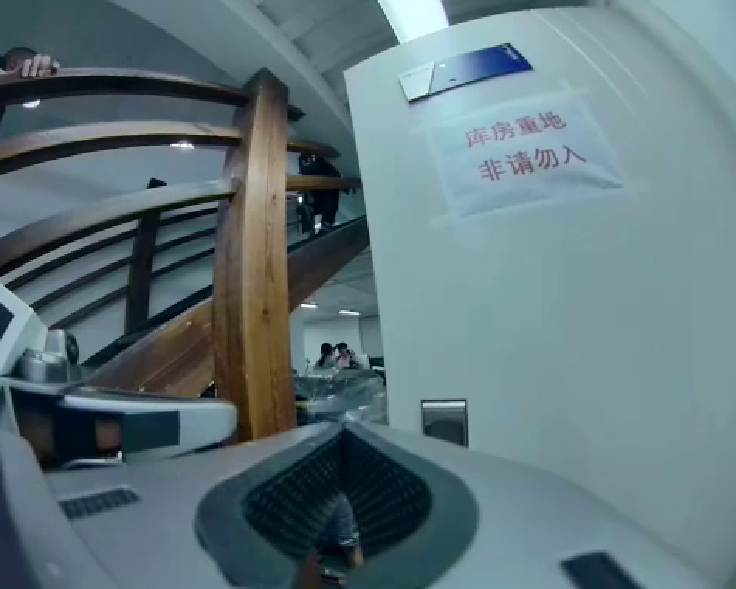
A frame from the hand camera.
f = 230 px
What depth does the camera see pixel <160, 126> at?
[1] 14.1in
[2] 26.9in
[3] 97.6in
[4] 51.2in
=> 1
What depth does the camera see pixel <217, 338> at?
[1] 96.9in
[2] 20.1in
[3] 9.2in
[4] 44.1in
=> 2
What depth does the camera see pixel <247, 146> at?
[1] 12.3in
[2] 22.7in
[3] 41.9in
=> 2
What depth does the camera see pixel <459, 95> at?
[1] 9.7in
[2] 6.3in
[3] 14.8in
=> 3
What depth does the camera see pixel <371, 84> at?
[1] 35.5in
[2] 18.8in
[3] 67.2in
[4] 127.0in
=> 2
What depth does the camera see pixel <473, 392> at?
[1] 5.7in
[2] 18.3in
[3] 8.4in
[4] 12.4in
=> 4
